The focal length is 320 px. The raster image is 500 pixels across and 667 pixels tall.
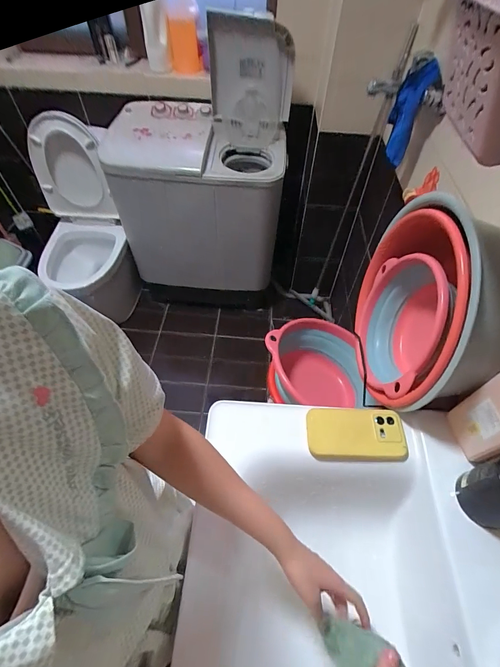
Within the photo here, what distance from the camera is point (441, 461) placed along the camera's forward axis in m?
0.520

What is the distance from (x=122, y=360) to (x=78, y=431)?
0.242 feet

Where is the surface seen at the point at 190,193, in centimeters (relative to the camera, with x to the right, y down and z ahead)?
(-24.6, -58.9, 137.2)

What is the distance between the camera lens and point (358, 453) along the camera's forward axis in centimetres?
53.5

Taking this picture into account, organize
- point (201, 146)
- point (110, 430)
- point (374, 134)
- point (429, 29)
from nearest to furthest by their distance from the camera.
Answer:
point (110, 430)
point (429, 29)
point (374, 134)
point (201, 146)

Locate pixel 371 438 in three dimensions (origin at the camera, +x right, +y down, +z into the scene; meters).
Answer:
(0.215, 0.186, 0.548)

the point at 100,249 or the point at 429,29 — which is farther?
the point at 100,249

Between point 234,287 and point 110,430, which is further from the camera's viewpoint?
point 234,287

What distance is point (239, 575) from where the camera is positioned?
1.588 feet

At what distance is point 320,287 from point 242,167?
761 mm

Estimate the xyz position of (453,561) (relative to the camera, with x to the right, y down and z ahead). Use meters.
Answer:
(0.305, 0.341, 0.454)

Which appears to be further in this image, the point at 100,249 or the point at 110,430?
the point at 100,249

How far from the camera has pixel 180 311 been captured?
1872 millimetres

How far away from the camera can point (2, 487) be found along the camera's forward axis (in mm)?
185

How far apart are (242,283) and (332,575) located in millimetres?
1611

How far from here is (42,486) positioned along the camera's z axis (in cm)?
20.9

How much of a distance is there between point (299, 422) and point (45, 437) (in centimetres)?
43.4

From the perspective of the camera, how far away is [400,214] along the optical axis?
2.078 feet

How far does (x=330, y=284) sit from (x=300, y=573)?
5.394ft

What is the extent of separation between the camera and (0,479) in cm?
18.5

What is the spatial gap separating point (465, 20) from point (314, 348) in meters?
0.832

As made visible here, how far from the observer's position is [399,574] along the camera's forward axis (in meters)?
0.475

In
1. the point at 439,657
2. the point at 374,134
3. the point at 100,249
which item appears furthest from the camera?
the point at 100,249
